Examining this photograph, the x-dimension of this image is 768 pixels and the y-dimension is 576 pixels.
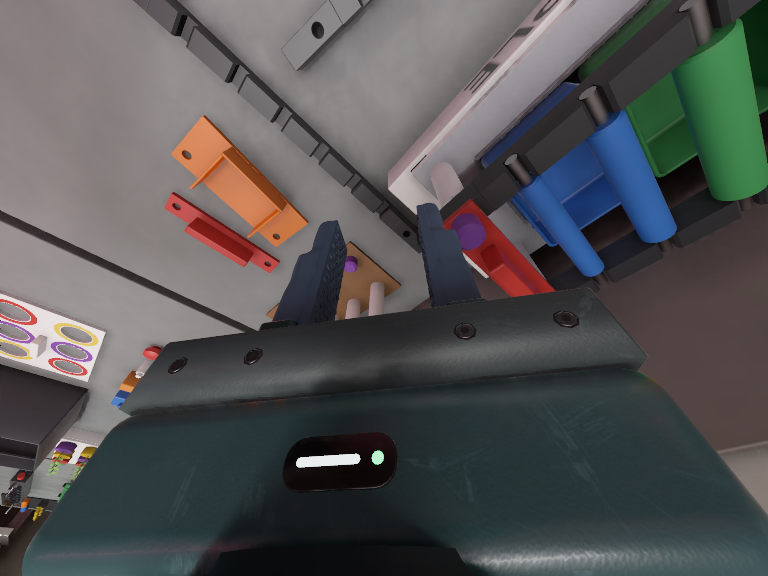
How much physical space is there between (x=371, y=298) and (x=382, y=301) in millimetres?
17

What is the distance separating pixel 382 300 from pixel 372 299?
0.015 metres

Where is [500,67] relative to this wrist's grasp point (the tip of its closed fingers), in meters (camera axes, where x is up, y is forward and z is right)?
(0.146, 0.072, 0.096)

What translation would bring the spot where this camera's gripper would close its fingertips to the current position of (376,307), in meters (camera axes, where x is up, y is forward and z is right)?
(-0.060, 0.236, -0.008)

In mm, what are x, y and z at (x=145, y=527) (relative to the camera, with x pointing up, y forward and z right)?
(-38, 43, -38)

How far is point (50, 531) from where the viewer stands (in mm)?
45

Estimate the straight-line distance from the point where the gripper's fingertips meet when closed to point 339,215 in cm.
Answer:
22.8

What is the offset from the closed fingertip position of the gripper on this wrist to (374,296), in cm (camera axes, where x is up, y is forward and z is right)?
(-4.5, 25.4, -1.2)

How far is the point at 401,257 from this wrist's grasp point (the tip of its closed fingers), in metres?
0.257

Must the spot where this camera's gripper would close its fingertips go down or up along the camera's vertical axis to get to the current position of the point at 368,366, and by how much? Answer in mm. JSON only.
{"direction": "down", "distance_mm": 49}

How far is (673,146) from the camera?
22.2 centimetres

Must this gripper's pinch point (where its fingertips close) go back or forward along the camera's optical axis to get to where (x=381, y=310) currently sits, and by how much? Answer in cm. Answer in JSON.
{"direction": "forward", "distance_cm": 23.6}

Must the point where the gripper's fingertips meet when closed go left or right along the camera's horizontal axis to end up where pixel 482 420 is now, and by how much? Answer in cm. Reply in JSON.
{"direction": "right", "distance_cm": 1.8}

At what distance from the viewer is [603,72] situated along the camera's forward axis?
0.147 metres

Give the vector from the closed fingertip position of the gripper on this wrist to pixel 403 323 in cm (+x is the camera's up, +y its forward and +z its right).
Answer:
(-4.1, -8.4, 0.7)

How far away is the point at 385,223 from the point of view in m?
0.344

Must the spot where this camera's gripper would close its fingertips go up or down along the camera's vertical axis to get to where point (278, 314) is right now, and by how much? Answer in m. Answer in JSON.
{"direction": "down", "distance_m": 0.042}

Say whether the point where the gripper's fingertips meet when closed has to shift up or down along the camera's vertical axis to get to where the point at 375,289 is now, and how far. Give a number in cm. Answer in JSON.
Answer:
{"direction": "down", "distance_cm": 3.5}

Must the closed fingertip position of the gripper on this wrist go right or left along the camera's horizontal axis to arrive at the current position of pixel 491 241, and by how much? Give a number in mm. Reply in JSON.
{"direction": "right", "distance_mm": 79}

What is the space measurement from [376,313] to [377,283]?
6.4 centimetres
